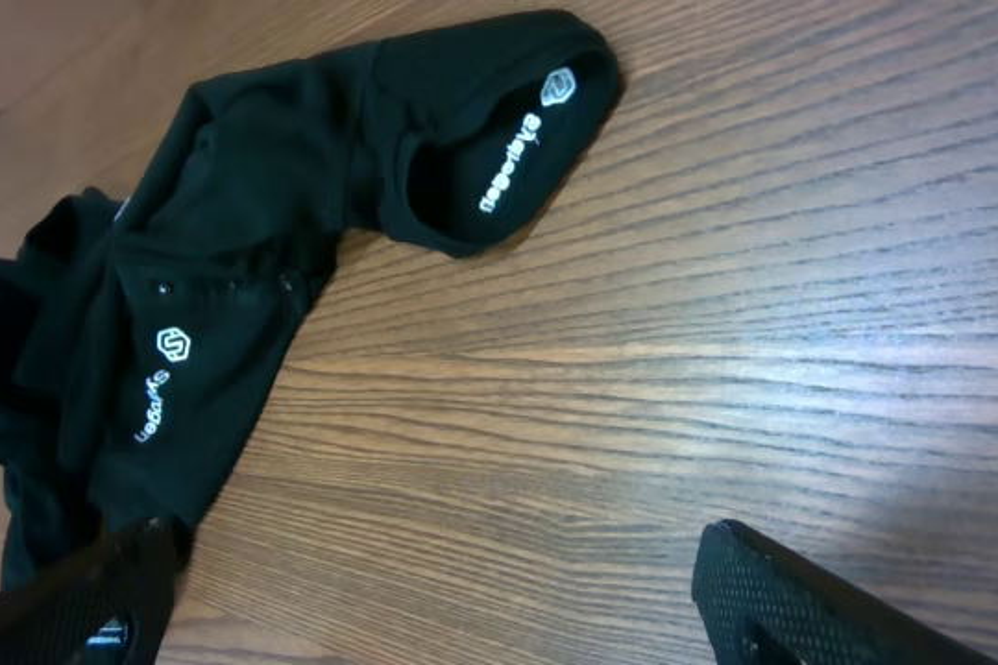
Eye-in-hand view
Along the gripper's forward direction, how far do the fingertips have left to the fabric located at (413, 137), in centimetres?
24cm or so.

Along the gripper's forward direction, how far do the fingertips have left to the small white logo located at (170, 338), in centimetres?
27cm or so.

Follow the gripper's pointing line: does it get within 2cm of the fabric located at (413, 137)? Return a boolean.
false

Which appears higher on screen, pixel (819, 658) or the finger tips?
The finger tips are higher in the camera image.

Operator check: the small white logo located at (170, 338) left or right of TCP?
For the small white logo located at (170, 338), it's left.

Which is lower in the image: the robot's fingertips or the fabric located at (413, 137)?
In the image, the robot's fingertips appear lower than the fabric located at (413, 137).

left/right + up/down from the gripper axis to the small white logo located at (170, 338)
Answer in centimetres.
Aligning the claw with the small white logo located at (170, 338) in the gripper frame takes 17cm to the left and 9cm down.

